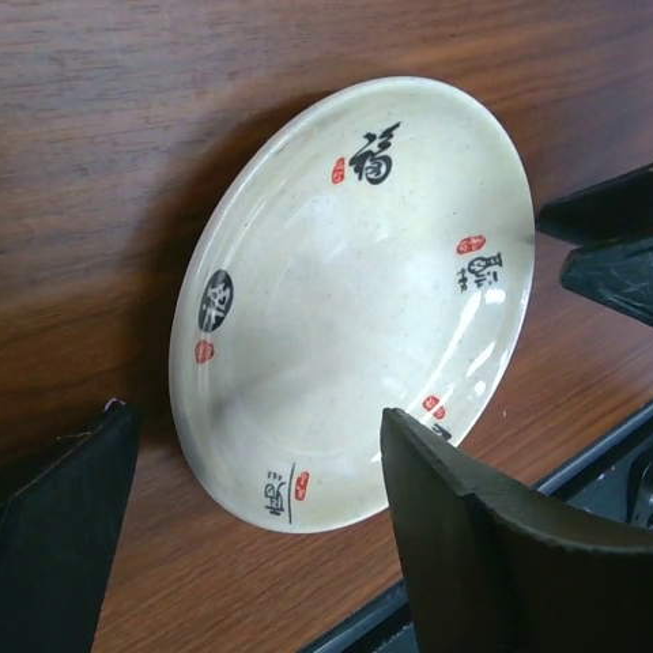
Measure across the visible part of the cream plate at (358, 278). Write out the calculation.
Physical span ~ 14.4 cm
Edge pixels: (245, 518), (459, 90)
Span in pixels = sqrt((459 - 245)**2 + (518 - 90)**2) = 479 px
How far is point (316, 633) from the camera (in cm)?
24.1
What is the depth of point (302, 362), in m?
0.178
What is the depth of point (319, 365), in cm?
18.2
